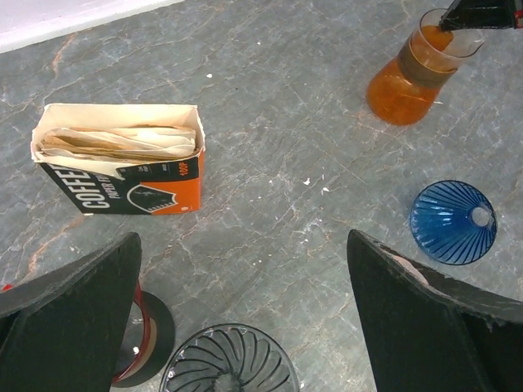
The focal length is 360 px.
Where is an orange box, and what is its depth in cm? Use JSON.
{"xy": [154, 188], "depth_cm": 34.5}
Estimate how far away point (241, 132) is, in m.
0.470
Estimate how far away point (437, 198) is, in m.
0.428
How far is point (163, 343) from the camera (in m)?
0.344
